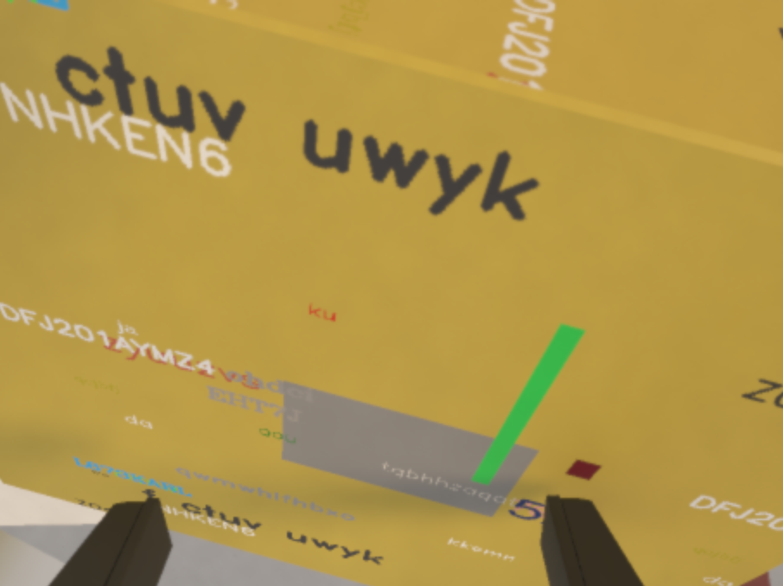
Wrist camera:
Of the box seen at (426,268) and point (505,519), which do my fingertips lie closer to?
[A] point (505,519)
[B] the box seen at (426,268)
[A] point (505,519)
